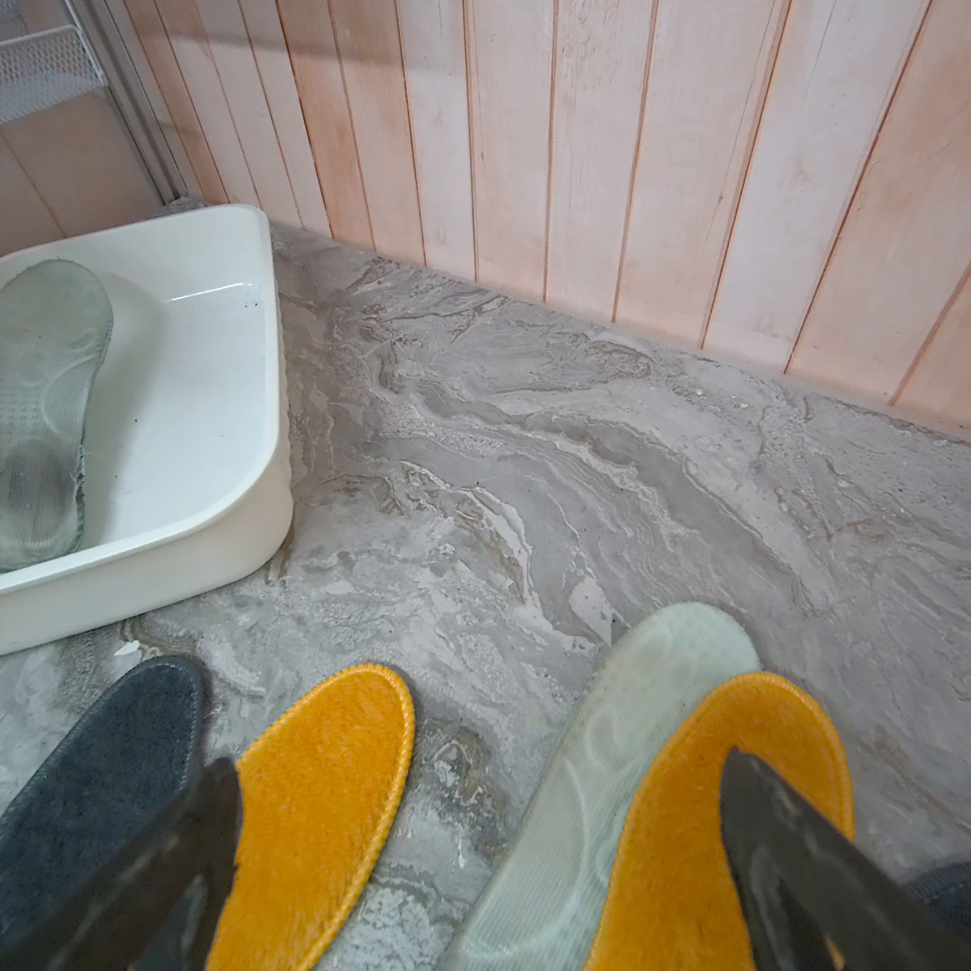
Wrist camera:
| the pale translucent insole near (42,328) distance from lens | 0.355m. |
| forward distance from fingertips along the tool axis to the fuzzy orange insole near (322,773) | 0.100m. |
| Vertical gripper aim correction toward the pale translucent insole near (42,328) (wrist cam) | Up. |
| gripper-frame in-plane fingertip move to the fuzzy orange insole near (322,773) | Left 0.076m, then down 0.132m. |
